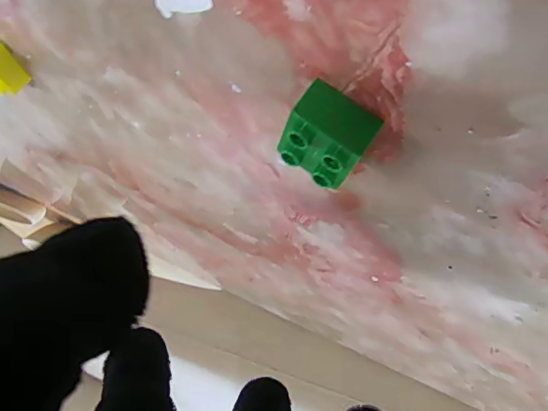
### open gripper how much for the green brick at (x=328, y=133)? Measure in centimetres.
The true width of the green brick at (x=328, y=133) is 3.1cm.

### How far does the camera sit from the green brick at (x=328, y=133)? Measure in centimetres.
From the lens, the green brick at (x=328, y=133) is about 19.0cm away.

